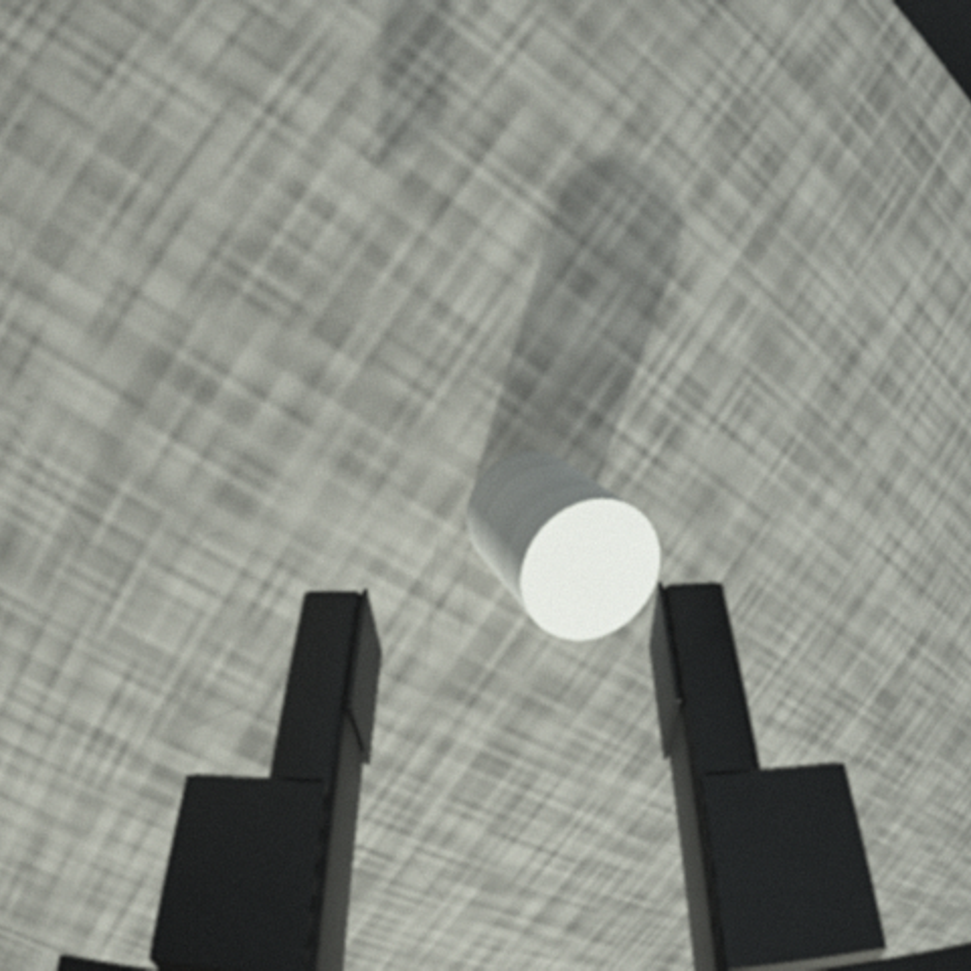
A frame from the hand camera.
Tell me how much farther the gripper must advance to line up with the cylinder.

Around 2.5 cm forward.

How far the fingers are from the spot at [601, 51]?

12.6 cm in a straight line.

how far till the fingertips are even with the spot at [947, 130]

Close to 13.7 cm.

